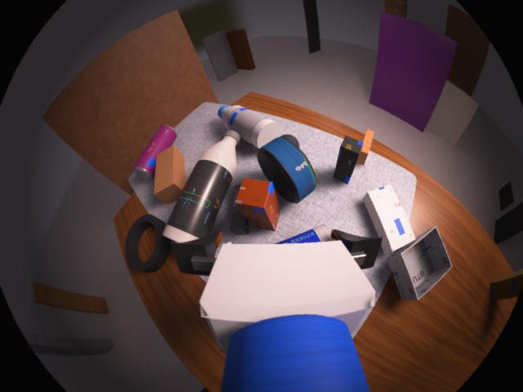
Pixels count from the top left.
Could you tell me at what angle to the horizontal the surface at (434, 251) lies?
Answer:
90 deg
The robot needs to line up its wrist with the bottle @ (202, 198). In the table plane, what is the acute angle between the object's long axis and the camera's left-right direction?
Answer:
73 deg
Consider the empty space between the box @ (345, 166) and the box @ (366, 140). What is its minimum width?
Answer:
2.4 centimetres
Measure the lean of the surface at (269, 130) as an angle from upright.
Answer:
0 deg
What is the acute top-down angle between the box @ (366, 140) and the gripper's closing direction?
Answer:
56 deg
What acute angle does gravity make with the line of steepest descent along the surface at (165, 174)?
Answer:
90 deg
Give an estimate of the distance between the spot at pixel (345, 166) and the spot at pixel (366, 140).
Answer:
7.8 centimetres
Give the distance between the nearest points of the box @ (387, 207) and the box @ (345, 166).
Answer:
3.2 centimetres
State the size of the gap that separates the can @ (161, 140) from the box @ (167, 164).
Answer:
1.3 centimetres
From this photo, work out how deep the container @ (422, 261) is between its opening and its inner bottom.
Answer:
3.6 centimetres
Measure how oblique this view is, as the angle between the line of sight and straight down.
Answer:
31 deg
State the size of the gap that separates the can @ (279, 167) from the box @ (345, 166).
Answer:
4.7 centimetres
